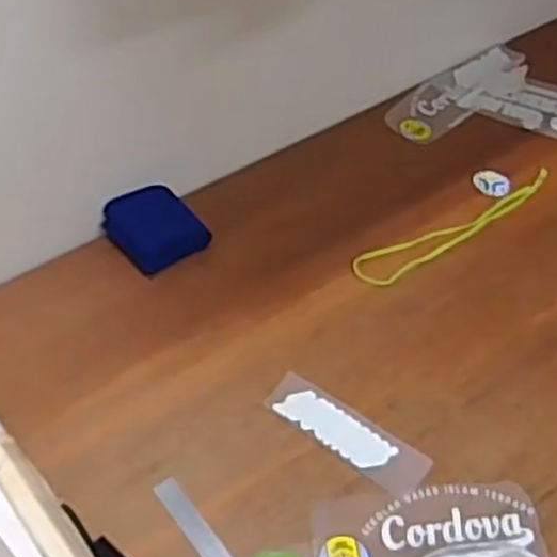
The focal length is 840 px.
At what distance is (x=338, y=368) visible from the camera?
40.62 inches

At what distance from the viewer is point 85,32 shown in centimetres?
104.1

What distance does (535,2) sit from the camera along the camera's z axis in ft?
5.126

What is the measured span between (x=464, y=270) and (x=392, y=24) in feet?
1.461

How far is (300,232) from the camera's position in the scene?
1.179 m

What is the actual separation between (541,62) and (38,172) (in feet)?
3.002

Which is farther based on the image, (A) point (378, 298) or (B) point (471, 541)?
(A) point (378, 298)

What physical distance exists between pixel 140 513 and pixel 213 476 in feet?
0.289

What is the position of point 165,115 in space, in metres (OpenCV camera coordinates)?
(-0.155, -0.224, 1.157)

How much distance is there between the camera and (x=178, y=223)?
114.9 cm

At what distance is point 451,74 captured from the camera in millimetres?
1459

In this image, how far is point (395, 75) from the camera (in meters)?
1.393

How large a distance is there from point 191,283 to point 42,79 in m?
0.318

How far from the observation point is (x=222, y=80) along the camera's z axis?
1180 millimetres

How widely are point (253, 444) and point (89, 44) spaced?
53.1cm

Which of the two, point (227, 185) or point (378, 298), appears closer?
point (378, 298)

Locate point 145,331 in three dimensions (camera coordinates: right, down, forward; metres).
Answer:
(-0.167, 0.066, 1.068)

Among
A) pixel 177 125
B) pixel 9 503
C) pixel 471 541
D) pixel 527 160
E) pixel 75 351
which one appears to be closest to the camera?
pixel 9 503

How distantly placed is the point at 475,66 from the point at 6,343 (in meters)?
0.927

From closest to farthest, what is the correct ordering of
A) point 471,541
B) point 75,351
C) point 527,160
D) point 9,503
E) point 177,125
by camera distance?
point 9,503 → point 471,541 → point 75,351 → point 177,125 → point 527,160

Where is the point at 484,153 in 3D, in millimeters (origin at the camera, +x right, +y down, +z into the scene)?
(332, -202, 1339)

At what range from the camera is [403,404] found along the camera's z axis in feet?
3.301

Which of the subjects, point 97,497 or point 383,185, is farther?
point 383,185
